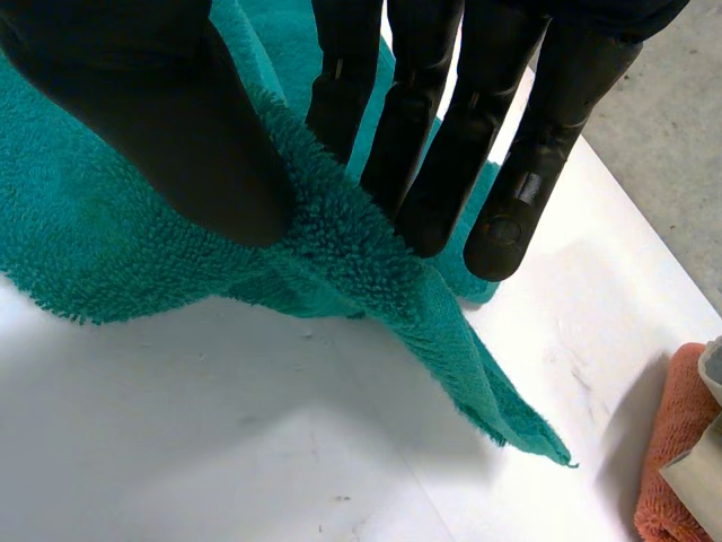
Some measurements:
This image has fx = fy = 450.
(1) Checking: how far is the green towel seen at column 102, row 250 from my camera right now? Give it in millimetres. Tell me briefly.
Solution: I'd estimate 141 millimeters.
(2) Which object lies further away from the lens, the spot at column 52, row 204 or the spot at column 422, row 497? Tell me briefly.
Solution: That's the spot at column 422, row 497.
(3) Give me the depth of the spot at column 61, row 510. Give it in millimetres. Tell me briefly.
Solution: It's 117 millimeters away.
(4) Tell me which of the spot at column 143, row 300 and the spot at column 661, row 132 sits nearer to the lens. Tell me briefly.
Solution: Should be the spot at column 143, row 300.
